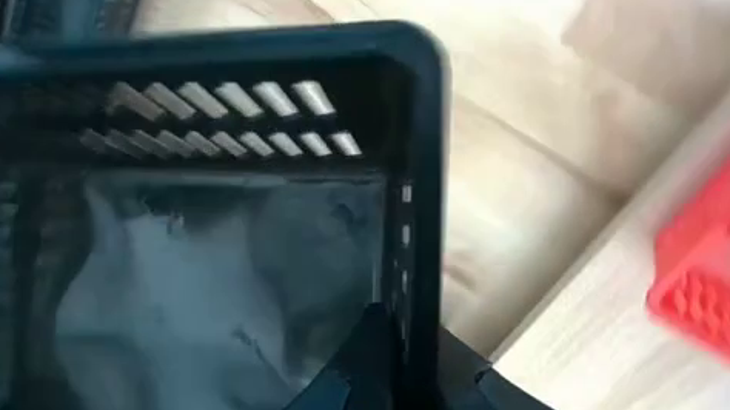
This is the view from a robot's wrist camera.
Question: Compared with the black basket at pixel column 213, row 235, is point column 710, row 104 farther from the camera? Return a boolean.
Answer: True

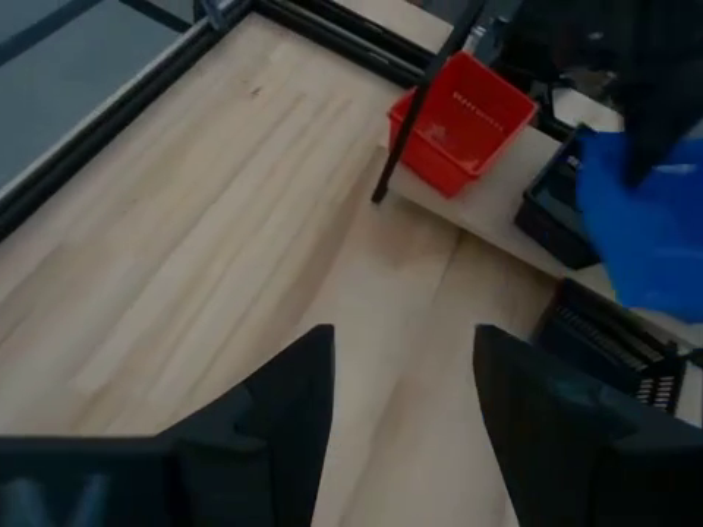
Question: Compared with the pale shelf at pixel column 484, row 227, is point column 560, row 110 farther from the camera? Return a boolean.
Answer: True

